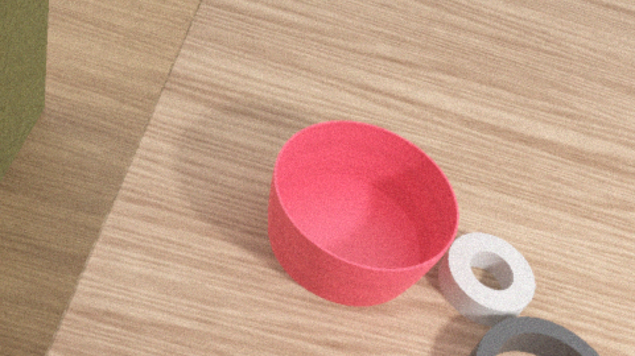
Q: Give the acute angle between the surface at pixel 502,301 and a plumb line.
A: Around 90 degrees
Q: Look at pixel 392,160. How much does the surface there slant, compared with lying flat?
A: Around 82 degrees
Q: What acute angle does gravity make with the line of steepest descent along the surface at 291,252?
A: Around 9 degrees
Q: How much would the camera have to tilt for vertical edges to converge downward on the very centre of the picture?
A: Around 44 degrees
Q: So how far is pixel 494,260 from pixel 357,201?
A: Around 10 centimetres
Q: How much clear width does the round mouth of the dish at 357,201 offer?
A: Around 12 centimetres
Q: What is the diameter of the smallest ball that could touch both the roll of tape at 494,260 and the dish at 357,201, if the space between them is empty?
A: Around 1 centimetre
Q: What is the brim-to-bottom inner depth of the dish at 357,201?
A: Around 5 centimetres
